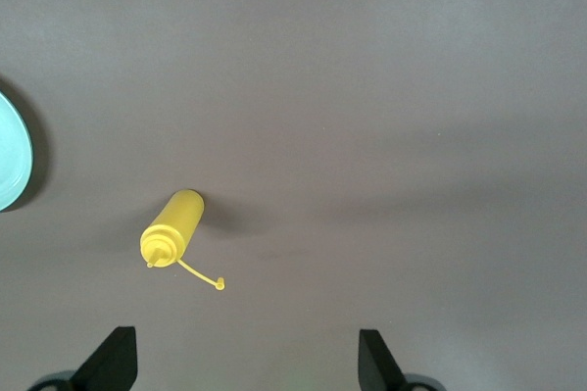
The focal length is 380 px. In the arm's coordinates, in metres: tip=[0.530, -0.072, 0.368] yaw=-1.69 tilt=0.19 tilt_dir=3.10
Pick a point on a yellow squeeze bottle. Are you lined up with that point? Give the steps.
Yellow squeeze bottle: pixel (166, 239)
Going straight down, the gripper lands at: (260, 162)
Gap right in the image ~ -0.099 m
Gap up in the image ~ -0.052 m
Image right, in the arm's axes = (cos(yaw), sin(yaw)) = (cos(-1.69), sin(-1.69)) = (-0.119, -0.993)
Image up, in the arm's axes = (-sin(yaw), cos(yaw)) = (0.993, -0.119)
Move = gap right * image right + gap up * image up = -0.099 * (-0.119, -0.993) + (-0.052) * (0.993, -0.119) = (-0.040, 0.104) m
Target = tip + move = (0.530, -0.072) + (-0.040, 0.104) = (0.490, 0.032) m
Distance to move = sqrt((-0.040)**2 + 0.104**2) = 0.111 m
Lined up (within 0.02 m)? 0.111 >= 0.02, so no
